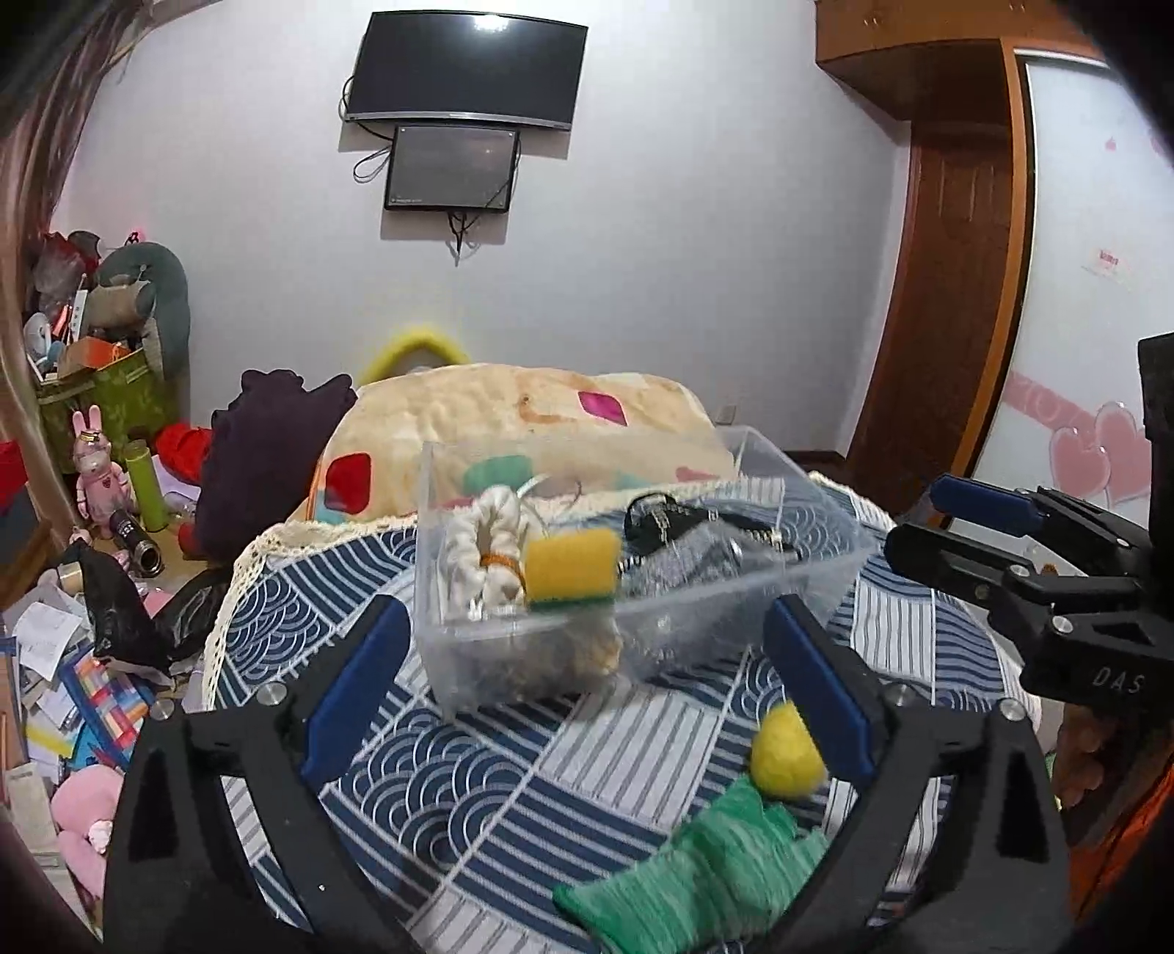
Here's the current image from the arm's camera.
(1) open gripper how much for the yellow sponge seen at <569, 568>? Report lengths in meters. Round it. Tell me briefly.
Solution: 0.04 metres or so.
